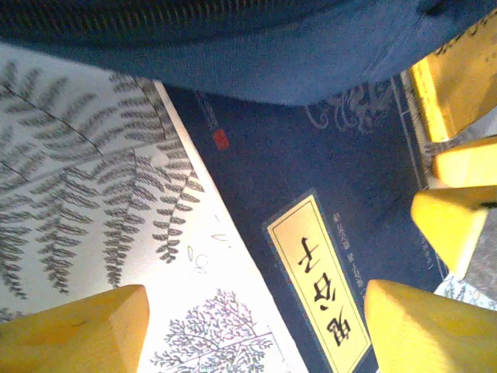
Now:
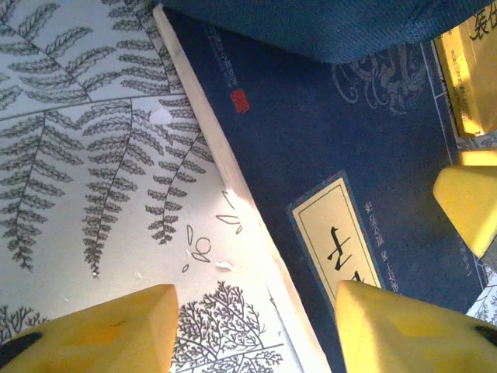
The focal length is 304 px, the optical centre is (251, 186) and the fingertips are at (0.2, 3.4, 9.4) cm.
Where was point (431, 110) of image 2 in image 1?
[397, 126]
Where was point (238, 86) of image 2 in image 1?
[219, 127]
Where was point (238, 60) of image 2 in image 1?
[219, 105]
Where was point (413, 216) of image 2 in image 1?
[378, 221]
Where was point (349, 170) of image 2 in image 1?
[318, 187]
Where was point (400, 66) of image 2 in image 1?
[368, 89]
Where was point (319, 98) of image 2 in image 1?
[292, 128]
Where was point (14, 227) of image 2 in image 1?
[51, 263]
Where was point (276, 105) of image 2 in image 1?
[253, 139]
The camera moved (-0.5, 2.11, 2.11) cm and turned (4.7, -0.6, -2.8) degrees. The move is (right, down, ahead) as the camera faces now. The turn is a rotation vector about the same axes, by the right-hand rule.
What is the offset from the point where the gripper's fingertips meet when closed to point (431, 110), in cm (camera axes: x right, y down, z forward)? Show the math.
Match in image 1: (397, 126)
Lens distortion: small
With the camera's turn undone = (397, 126) rotated by (-4.7, 0.6, 2.8) degrees = (401, 158)
Parallax in y = 158 - 110 = 48 px
Pixels from centre = 158 - 186 = -28 px
Depth = (focal length × move down - pixels from centre × move ahead) / parallax = (304 × 2.11 - (-28) × 2.11) / 48 = (641.44 - (-59.08)) / 48 = 700.52 / 48 = 14.6 cm
Right of the camera ≈ 8.8 cm
Down from the camera ≈ -3.7 cm
Offset = (right, down, depth) - fingertips = (8.8, -3.7, 14.6) - (0.2, 3.4, 9.4) = (8.6, -7.1, 5.2) cm
Is that point where the fingertips would close? no
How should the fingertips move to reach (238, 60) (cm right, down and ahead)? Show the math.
Match in image 1: (219, 105)
Lens distortion: small
With the camera's turn undone = (219, 105) rotated by (-4.7, 0.6, 2.8) degrees = (226, 130)
Parallax in y = 130 - 60 = 70 px
Pixels from centre = 130 - 186 = -56 px
Depth = (focal length × move down - pixels from centre × move ahead) / parallax = (304 × 2.11 - (-56) × 2.11) / 70 = (641.44 - (-118.16)) / 70 = 759.6 / 70 = 10.9 cm
Right of the camera = (x - centre x) × depth / focal length = (238 - 251) × 10.9 / 304 = -0.5 cm
Down from the camera = (y - centre y) × depth / focal length = (60 - 186) × 10.9 / 304 = -4.5 cm
Offset = (right, down, depth) - fingertips = (-0.5, -4.5, 10.9) - (0.2, 3.4, 9.4) = (-0.7, -7.9, 1.5) cm
Is that point where the fingertips would close? no
